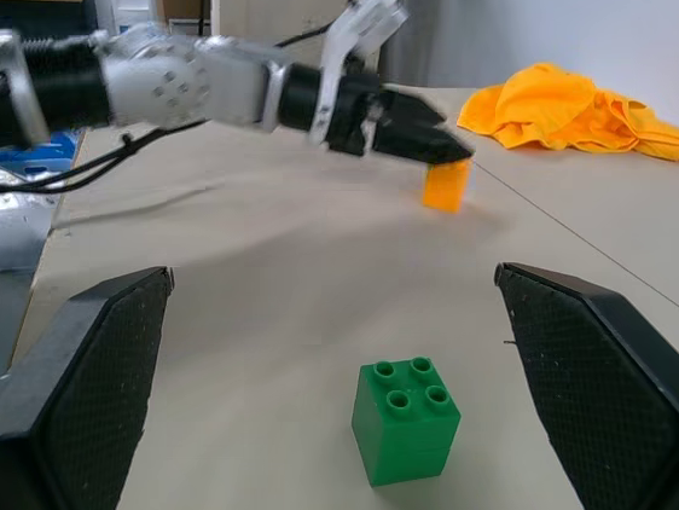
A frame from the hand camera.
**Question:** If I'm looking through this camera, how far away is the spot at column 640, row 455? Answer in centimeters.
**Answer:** The spot at column 640, row 455 is at a depth of 6.4 centimeters.

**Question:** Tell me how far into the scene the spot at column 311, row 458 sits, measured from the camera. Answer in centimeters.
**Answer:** The spot at column 311, row 458 lies at roughly 20.0 centimeters from the camera.

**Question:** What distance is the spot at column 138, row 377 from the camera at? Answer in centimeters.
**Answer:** The spot at column 138, row 377 lies at roughly 8.1 centimeters from the camera.

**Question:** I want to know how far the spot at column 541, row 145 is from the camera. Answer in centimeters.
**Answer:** Seen from the camera, the spot at column 541, row 145 lies at a depth of 59.2 centimeters.

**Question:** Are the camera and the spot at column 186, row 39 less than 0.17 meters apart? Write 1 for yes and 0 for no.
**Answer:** 0

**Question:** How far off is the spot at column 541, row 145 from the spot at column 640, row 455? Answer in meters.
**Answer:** As the crow flies, the spot at column 640, row 455 to the spot at column 541, row 145 is 0.590 meters.

